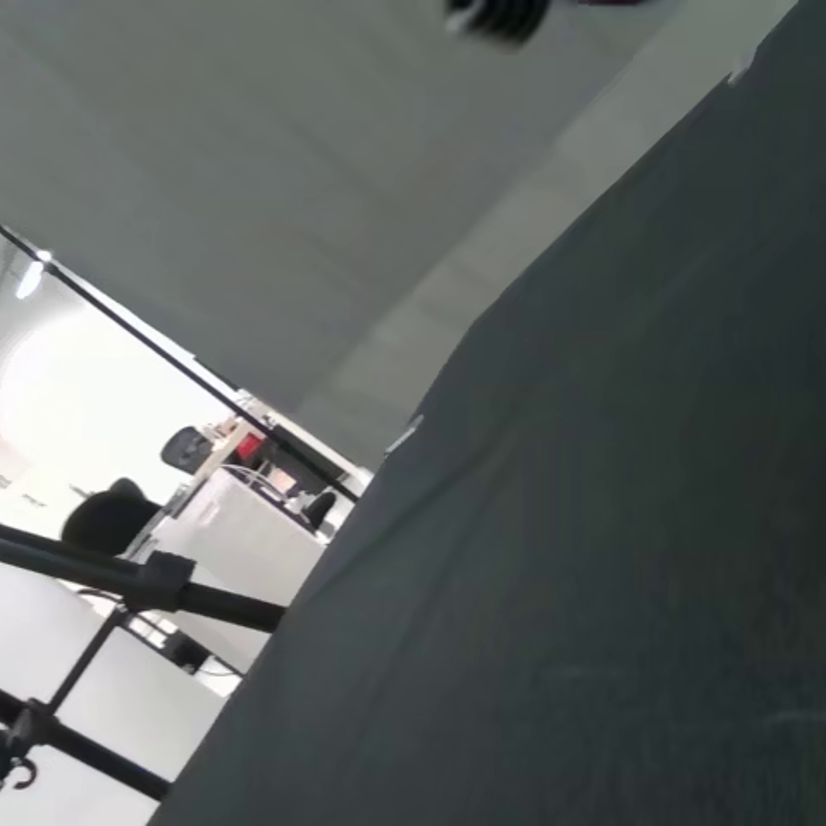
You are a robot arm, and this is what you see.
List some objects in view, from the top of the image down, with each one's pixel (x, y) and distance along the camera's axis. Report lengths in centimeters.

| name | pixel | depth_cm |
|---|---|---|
| ceiling light | [30, 281] | 640.7 |
| white desk | [240, 542] | 248.9 |

